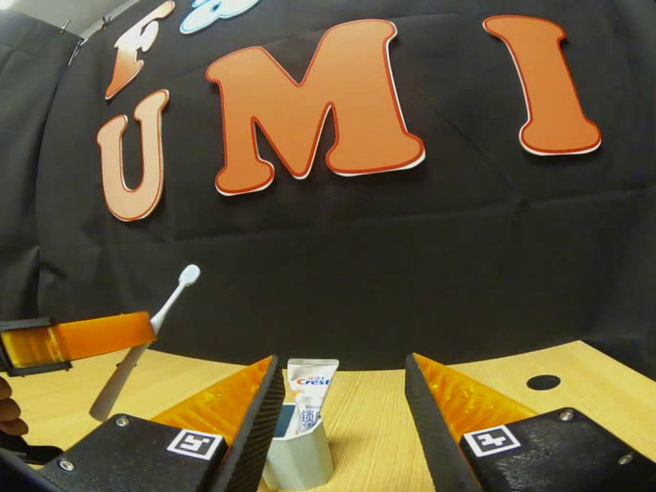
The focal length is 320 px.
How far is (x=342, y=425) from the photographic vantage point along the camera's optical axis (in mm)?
377

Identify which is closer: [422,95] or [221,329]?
[422,95]

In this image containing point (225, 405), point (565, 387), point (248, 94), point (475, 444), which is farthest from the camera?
point (248, 94)

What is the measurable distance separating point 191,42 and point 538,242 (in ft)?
2.69

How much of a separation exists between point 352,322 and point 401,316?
8.4 cm

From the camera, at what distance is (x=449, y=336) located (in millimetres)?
474

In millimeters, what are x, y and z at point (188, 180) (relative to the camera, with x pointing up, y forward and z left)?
(147, 565, 271)

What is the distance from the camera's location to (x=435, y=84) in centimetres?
41.1

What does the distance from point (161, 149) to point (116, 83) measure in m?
0.36

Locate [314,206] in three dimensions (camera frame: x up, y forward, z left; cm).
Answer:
(7.3, 50.1, 2.1)

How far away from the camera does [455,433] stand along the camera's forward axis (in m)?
0.07

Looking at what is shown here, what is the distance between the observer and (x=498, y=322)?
0.45 m

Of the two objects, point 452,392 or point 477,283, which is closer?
point 452,392

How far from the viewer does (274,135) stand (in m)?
0.50

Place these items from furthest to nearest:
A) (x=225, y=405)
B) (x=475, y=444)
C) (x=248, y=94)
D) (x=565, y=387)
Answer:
(x=248, y=94)
(x=565, y=387)
(x=225, y=405)
(x=475, y=444)

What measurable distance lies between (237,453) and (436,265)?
17.27 inches

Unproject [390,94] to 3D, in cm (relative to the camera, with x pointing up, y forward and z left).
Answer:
(26.5, 43.2, -9.6)

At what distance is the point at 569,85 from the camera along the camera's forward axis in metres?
0.34

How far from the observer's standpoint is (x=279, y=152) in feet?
1.64

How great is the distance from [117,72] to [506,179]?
0.98 metres

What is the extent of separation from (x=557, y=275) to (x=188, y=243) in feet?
2.19

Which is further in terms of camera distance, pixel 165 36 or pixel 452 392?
pixel 165 36

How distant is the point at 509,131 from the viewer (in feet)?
1.29
